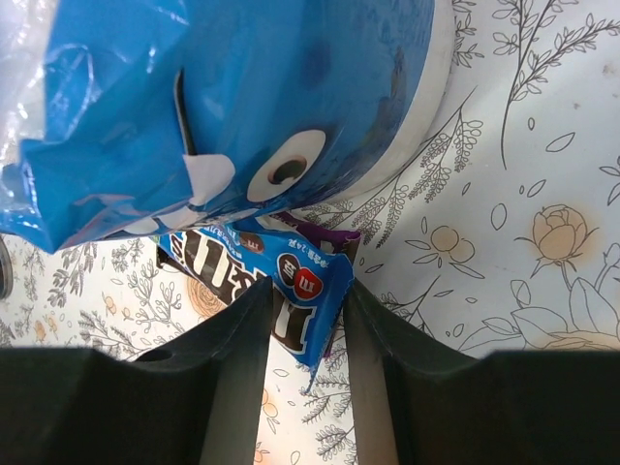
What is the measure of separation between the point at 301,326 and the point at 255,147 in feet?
0.331

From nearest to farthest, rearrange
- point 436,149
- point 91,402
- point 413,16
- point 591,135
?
point 91,402
point 413,16
point 591,135
point 436,149

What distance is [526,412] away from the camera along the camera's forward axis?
1.20 inches

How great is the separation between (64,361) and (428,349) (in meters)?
0.066

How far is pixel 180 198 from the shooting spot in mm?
63

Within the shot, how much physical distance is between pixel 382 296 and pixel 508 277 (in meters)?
0.051

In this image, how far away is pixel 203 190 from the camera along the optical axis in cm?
6.4

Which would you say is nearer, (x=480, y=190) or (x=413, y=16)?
(x=413, y=16)

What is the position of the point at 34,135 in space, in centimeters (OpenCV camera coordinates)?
(-3.5, -1.3, 4.7)

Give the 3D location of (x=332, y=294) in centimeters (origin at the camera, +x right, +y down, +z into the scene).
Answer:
(0.8, 2.1, 14.0)

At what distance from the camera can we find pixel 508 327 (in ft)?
0.472

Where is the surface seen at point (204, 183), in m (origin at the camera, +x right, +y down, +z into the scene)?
(-0.017, -0.009, 0.062)

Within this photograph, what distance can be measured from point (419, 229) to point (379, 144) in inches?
2.25

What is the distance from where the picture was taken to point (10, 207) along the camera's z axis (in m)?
0.056

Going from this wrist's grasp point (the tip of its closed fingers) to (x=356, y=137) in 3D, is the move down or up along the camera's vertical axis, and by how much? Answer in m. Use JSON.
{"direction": "up", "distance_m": 0.043}

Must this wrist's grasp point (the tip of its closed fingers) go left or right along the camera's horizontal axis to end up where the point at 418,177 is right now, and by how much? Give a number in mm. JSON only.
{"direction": "right", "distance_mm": 45}

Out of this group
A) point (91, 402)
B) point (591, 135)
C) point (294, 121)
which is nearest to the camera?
point (91, 402)

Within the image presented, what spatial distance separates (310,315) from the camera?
0.483 feet

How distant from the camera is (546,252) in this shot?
13.3 centimetres

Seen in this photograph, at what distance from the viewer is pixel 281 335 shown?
15.8 cm

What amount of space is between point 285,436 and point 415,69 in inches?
7.72

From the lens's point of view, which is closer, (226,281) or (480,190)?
(480,190)

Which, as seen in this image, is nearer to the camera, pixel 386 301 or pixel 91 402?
pixel 91 402

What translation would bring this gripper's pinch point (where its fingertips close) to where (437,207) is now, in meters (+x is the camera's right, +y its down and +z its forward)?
(0.051, -0.031, 0.000)

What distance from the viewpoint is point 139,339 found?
267 millimetres

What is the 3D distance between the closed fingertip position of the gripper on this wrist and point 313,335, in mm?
20

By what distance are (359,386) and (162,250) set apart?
15.2 centimetres
